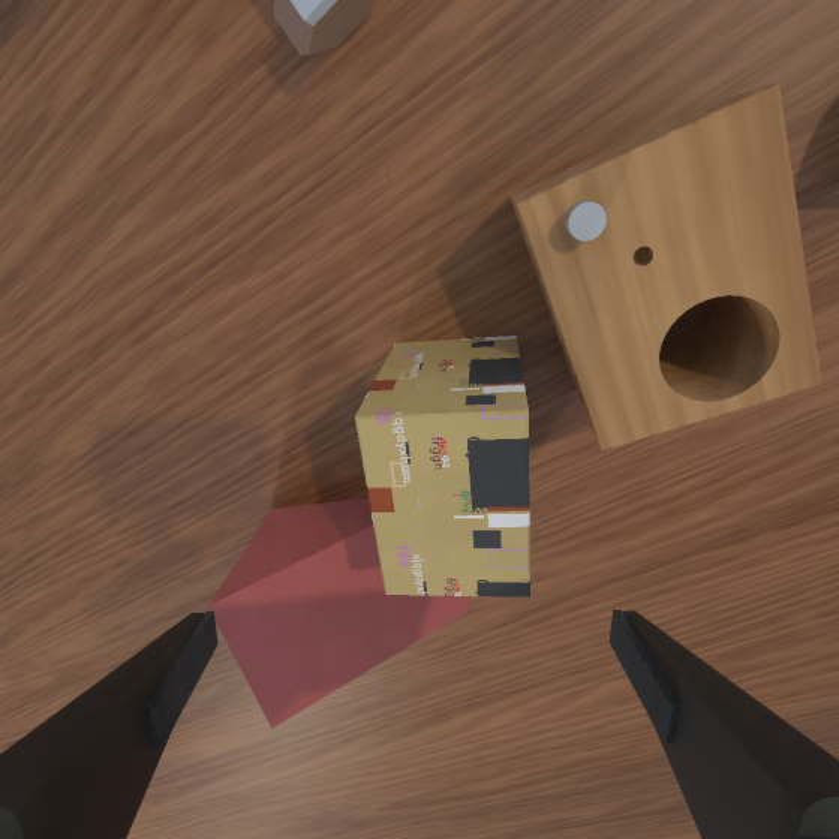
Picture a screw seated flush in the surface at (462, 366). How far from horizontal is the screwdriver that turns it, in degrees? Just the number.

0

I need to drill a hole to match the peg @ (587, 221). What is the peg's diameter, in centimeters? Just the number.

1.0

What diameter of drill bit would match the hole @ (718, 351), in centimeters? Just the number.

3.4

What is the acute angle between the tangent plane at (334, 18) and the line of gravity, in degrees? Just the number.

0

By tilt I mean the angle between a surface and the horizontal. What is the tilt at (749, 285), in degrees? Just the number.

0

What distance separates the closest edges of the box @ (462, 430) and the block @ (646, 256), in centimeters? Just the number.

1.6

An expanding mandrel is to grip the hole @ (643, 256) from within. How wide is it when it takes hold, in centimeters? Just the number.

0.6

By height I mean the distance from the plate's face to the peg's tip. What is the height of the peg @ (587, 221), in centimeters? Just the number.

0.8

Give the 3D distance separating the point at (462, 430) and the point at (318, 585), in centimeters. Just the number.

12.6

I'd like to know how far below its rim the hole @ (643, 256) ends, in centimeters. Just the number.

0.6

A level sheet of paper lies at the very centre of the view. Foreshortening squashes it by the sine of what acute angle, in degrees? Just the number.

63

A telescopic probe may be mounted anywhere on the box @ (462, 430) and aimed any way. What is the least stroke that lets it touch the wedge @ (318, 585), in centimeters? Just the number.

0.5

